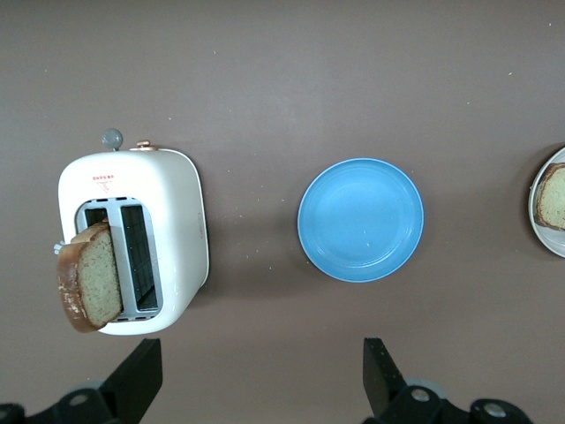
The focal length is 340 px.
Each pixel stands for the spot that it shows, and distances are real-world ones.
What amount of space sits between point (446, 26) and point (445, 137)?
6.42 inches

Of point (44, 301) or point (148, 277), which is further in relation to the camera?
point (44, 301)

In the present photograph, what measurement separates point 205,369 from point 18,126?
0.498m

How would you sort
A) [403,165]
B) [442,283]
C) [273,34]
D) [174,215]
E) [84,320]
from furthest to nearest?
[442,283] → [403,165] → [273,34] → [174,215] → [84,320]

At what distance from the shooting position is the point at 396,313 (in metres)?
0.589

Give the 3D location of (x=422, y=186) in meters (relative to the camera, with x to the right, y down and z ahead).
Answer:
(0.221, -0.048, 0.552)

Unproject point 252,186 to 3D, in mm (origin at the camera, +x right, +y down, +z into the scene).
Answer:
(-54, -47, 548)

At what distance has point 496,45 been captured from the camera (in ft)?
1.691

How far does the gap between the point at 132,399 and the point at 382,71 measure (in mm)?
531

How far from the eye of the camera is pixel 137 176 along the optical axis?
384 millimetres

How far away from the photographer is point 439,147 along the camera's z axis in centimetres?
54.1

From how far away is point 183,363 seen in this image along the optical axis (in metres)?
0.600

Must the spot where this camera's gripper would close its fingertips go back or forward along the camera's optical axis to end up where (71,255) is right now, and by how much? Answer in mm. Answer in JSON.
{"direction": "forward", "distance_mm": 168}

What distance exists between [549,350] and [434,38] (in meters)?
0.571

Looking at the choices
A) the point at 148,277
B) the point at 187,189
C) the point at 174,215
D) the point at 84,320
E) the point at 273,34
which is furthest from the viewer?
the point at 273,34

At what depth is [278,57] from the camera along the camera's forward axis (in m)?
0.515

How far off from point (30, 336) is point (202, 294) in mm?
311

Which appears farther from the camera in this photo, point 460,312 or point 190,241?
point 460,312

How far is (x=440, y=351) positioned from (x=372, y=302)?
157 millimetres

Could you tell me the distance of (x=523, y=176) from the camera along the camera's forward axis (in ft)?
1.806

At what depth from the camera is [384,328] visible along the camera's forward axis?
0.593 metres

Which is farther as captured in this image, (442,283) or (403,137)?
(442,283)

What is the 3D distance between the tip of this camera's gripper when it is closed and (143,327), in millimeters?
306

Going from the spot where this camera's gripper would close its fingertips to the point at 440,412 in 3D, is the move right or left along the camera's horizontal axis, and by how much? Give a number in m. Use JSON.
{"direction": "right", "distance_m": 0.055}

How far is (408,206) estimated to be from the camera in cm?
54.3

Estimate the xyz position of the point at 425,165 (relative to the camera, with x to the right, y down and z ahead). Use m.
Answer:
(0.223, -0.081, 0.546)

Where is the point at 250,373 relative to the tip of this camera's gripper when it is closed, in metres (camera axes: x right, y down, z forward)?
(-0.052, 0.216, 0.441)
